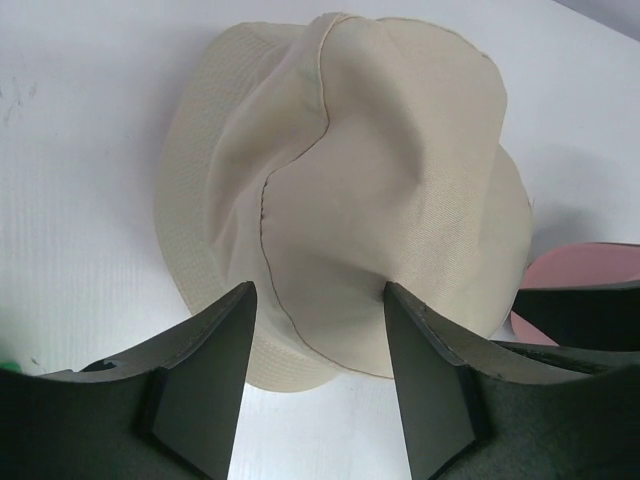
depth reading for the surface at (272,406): 15 inches
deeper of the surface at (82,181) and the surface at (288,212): the surface at (82,181)
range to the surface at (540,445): 2 inches
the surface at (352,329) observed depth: 6 inches
